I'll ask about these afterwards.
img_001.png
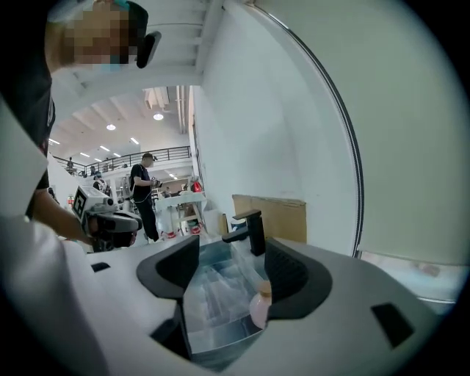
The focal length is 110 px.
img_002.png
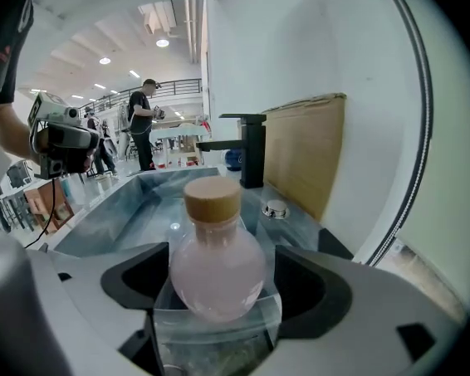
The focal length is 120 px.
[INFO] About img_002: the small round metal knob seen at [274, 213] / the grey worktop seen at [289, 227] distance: 4 centimetres.
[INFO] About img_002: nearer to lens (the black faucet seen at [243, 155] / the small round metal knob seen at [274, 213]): The small round metal knob.
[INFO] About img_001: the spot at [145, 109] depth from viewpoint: 425 centimetres.
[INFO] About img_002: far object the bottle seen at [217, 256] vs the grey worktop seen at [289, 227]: The grey worktop.
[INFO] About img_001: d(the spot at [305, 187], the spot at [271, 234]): 26 centimetres.
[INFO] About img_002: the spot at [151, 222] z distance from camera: 35 centimetres.
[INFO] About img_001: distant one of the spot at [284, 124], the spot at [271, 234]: The spot at [271, 234].
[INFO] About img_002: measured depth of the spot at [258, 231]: 17 centimetres.
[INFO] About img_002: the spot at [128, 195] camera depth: 36 centimetres.
